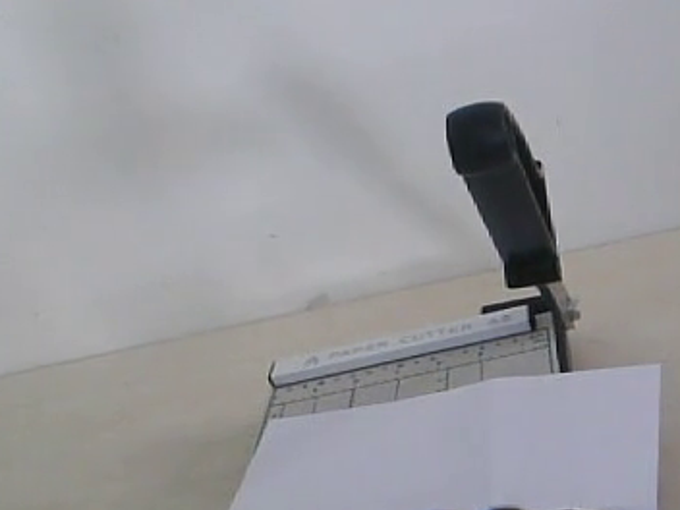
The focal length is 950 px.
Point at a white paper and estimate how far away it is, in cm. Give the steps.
Pixel: (547, 443)
Endpoints: (248, 472), (657, 443)
Size in the image = sqrt((657 - 248)^2 + (472 - 443)^2) = 410 px
Physical size ≈ 21.6 cm
Distance from the camera = focal length * physical size / size in the image = 950 * 21.6 / 410 = 50.0 cm
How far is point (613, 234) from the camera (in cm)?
68.4
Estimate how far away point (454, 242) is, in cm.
69.4
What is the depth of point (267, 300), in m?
0.73
